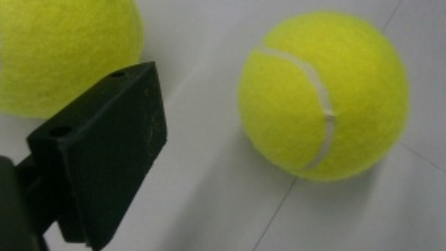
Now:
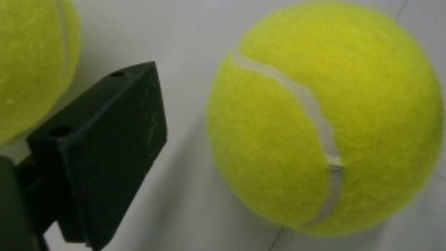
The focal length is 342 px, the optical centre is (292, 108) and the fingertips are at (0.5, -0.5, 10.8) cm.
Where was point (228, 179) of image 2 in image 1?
[254, 134]
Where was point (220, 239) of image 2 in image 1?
[243, 194]
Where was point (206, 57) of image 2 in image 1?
[232, 57]
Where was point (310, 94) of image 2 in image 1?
[313, 68]
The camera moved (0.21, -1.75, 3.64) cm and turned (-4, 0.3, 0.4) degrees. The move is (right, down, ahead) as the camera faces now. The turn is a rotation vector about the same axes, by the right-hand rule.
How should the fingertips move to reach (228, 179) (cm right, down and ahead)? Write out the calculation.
In image 1: (254, 134)
Lens distortion: small
With the camera's turn undone = (254, 134) rotated by (4, -0.3, -0.4) degrees = (252, 110)
Parallax in y = 110 - 179 = -69 px
Pixels from centre = 110 - 108 = 2 px
Depth = (focal length * move down - pixels from centre * move ahead) / parallax = (342 * (-1.75) - 2 * 3.64) / (-69) = (-598.5 - 7.28) / (-69) = -605.78 / (-69) = 8.8 cm
Right of the camera = (x - centre x) * depth / focal length = (228 - 292) * 8.8 / 342 = -1.6 cm
Down from the camera = (y - centre y) * depth / focal length = (179 - 108) * 8.8 / 342 = 1.8 cm
From the fingertips = (right, down, depth) - fingertips = (-1.6, 1.8, 8.8) - (0.5, -0.5, 10.8) = (-2.1, 2.3, -2.0) cm
Between the fingers? maybe
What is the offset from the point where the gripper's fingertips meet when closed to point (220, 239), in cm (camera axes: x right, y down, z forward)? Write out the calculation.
In image 1: (243, 194)
Lens distortion: small
With the camera's turn undone = (243, 194) rotated by (4, -0.3, -0.4) degrees = (242, 169)
Parallax in y = 169 - 239 = -70 px
Pixels from centre = 169 - 108 = 61 px
Depth = (focal length * move down - pixels from centre * move ahead) / parallax = (342 * (-1.75) - 61 * 3.64) / (-70) = (-598.5 - 222.04) / (-70) = -820.54 / (-70) = 11.7 cm
Right of the camera = (x - centre x) * depth / focal length = (220 - 292) * 11.7 / 342 = -2.5 cm
Down from the camera = (y - centre y) * depth / focal length = (239 - 108) * 11.7 / 342 = 4.5 cm
From the fingertips = (right, down, depth) - fingertips = (-2.5, 4.5, 11.7) - (0.5, -0.5, 10.8) = (-3.0, 5.0, 0.9) cm
Between the fingers? no
